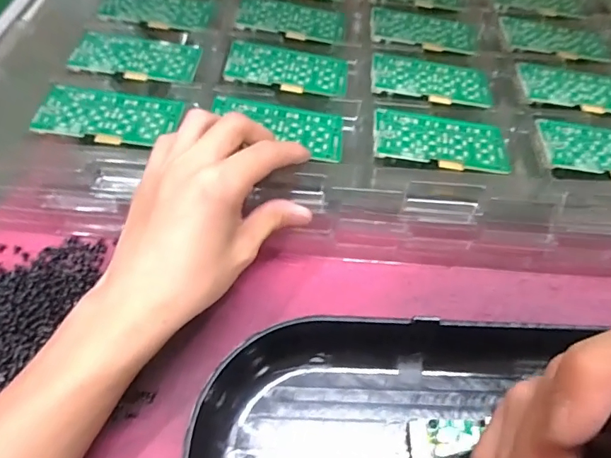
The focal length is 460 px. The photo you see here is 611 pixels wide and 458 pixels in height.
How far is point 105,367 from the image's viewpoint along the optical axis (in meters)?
0.223

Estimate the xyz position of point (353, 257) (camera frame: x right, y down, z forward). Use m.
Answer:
(0.036, 0.021, 0.342)

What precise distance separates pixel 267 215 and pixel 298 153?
4.2 cm

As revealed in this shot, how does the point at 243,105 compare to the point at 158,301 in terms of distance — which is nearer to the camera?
the point at 158,301

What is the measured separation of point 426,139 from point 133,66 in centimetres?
23.0

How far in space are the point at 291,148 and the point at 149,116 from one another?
119 millimetres

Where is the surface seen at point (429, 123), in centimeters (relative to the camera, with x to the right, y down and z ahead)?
(9.0, -7.7, 33.7)

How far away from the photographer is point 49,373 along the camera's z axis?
0.730 ft

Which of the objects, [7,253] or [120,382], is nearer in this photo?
[120,382]

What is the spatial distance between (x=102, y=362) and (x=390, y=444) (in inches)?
6.51

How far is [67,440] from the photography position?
0.728ft

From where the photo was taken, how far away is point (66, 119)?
321 mm

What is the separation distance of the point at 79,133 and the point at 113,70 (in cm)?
6.9

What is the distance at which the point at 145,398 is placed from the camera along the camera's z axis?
0.280m

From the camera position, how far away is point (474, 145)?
12.96 inches

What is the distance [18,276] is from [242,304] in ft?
0.504

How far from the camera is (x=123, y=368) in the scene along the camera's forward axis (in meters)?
0.231

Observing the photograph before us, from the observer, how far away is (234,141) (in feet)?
0.888

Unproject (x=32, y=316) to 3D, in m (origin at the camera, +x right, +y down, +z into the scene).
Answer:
(-0.172, 0.055, 0.295)

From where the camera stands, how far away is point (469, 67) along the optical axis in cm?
38.8

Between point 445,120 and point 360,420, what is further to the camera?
point 445,120

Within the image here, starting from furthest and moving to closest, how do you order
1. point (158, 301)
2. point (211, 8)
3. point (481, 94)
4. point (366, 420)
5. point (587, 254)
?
point (211, 8) → point (481, 94) → point (587, 254) → point (366, 420) → point (158, 301)

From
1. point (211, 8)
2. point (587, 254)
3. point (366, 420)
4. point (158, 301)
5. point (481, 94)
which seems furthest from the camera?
point (211, 8)
